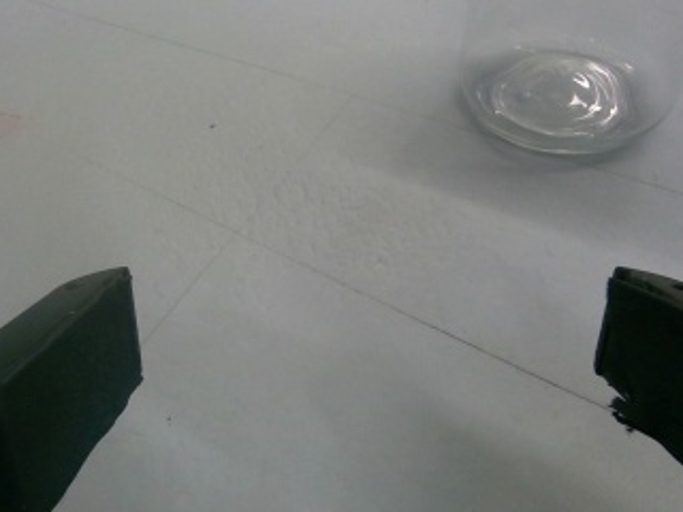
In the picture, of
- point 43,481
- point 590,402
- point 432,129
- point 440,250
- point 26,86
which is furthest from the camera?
point 26,86

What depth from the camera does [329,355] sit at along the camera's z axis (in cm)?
15.5

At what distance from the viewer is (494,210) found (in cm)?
18.4

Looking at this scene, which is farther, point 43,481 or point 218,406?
point 218,406

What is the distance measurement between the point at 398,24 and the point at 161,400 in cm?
22.4

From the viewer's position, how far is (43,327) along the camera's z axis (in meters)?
0.065

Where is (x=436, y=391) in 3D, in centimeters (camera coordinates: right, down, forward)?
(3.0, 4.3, 14.6)

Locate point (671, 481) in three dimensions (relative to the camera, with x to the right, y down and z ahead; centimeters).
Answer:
(9.0, 6.2, 13.0)

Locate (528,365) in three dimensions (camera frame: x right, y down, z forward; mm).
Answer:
(59, 35, 149)

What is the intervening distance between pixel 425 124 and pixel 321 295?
0.097m

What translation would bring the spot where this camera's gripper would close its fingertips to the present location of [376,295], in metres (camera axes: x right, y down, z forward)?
(0.008, 0.006, 0.053)

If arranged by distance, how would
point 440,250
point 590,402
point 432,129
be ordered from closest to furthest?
point 590,402 → point 440,250 → point 432,129

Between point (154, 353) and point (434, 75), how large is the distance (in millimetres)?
180

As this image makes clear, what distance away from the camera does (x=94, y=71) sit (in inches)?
10.10

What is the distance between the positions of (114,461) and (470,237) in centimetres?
14.4

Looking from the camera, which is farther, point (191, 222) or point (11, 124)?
point (11, 124)

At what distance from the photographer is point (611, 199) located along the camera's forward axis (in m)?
0.182

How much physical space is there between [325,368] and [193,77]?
0.178 metres

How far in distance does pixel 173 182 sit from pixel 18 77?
0.145 metres

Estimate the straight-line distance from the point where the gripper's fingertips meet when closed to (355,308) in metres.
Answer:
0.052

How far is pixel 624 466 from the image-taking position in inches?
5.21

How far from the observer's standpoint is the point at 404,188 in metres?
0.192

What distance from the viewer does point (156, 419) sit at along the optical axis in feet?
0.482

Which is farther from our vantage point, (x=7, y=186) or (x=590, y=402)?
(x=7, y=186)

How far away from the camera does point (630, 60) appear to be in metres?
0.224

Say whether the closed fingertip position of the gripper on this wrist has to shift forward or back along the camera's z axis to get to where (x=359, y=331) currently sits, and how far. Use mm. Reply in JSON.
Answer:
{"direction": "forward", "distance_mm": 46}

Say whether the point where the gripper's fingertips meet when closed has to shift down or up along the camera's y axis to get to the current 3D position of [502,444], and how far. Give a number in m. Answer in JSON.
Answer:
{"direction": "down", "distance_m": 0.047}
